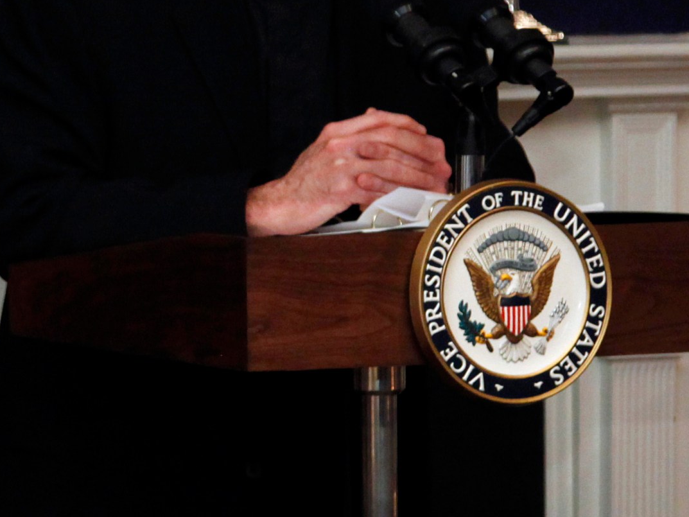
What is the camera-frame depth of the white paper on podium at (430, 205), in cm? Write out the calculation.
Edge pixels: (316, 229), (605, 205)
Real size across the line of sight ≈ 24.6 cm
Size in the image = √((605 − 316)² + (229 − 205)²) = 290 px
Focal length ≈ 5040 px
Depth = focal length × real size ÷ size in the image = 5040 × 24.6 ÷ 290 = 427.5 cm
